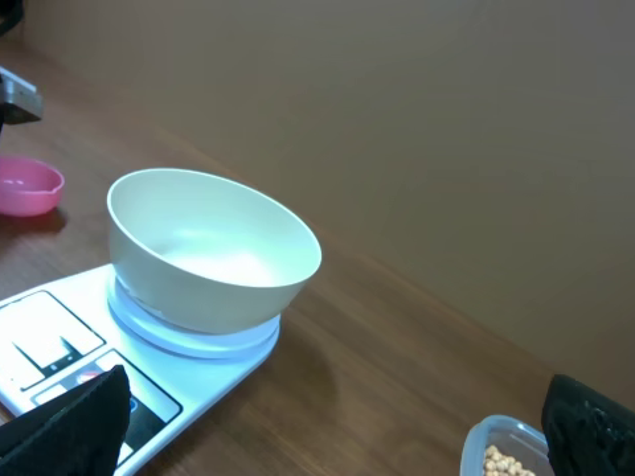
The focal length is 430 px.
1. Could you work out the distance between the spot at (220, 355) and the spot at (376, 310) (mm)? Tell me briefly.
It comes to 254 mm.
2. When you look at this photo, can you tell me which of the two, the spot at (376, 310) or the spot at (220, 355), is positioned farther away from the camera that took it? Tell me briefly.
Looks like the spot at (376, 310).
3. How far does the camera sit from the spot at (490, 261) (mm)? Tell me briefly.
It's about 580 mm away.
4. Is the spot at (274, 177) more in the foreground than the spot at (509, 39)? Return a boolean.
false
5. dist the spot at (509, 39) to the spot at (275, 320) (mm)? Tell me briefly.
It comes to 435 mm.
